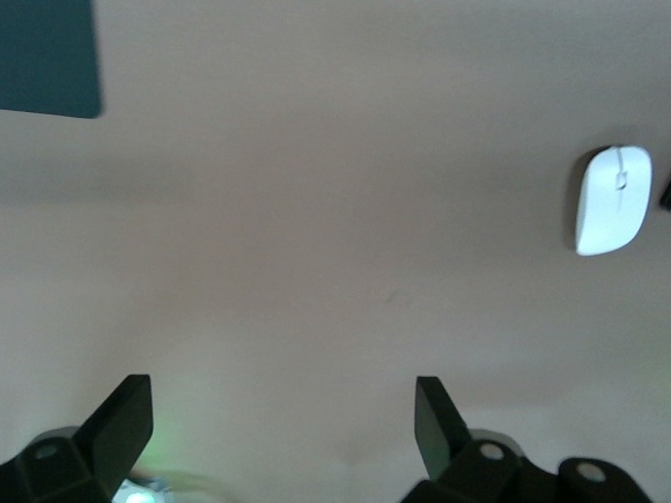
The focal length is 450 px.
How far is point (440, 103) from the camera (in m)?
0.37
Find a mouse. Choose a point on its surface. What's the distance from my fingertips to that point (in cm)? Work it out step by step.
Where the fingertips would meet: pixel (283, 399), depth ≈ 16.4 cm
Mouse: pixel (613, 199), depth ≈ 40.2 cm
Forward = object depth − fingertip depth = 40.2 − 16.4 = 23.8 cm
Right of the fingertips ≈ 28.3 cm
Down from the fingertips ≈ -9.0 cm
Total distance = √(forward² + right² + down²) = √(23.8² + 28.3² + (-9.0)²) = 38.1 cm
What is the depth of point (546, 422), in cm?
59.1
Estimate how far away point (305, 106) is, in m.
0.37
